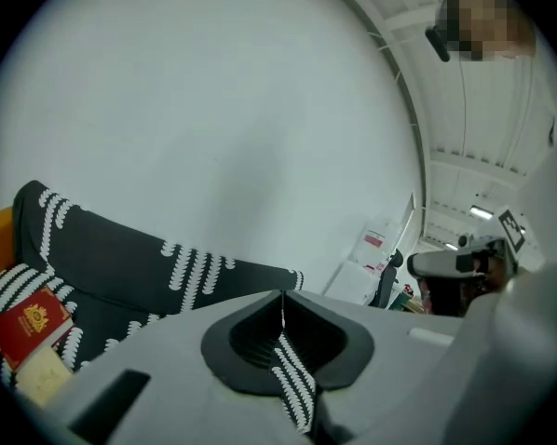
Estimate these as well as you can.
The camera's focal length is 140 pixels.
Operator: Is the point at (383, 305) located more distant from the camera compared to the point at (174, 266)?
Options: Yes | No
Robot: Yes
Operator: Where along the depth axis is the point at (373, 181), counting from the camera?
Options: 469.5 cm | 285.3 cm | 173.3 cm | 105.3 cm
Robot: 105.3 cm
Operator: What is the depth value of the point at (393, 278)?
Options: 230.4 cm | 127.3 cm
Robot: 127.3 cm
